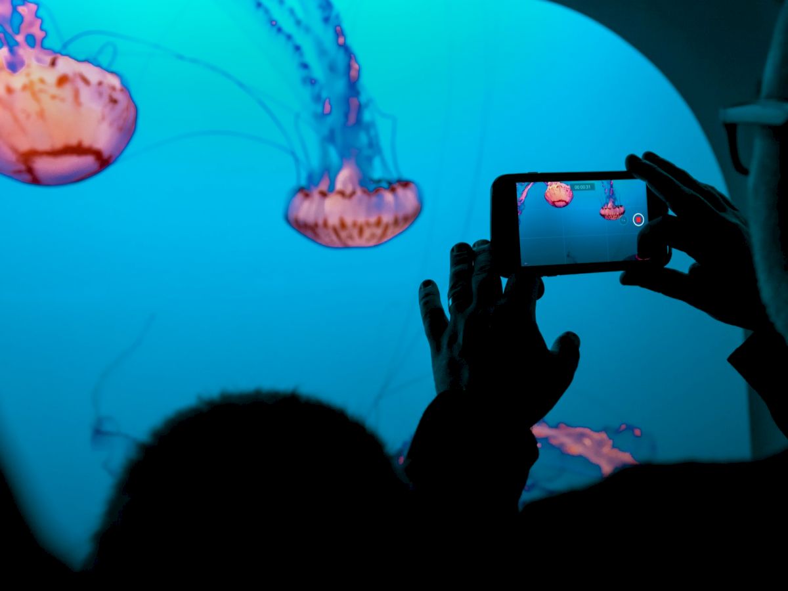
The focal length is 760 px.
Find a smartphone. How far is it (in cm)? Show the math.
Pixel: (570, 221)
Edge pixels: (492, 223), (666, 212)
Span in pixels = sqrt((666 - 492)^2 + (223 - 212)^2) = 174 px
Physical span ≈ 14.9 cm
Depth = focal length * physical span / span in pixels = 760 * 14.9 / 174 = 65.1 cm
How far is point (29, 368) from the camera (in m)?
0.800
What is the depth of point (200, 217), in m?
0.833
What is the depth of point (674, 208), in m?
0.550
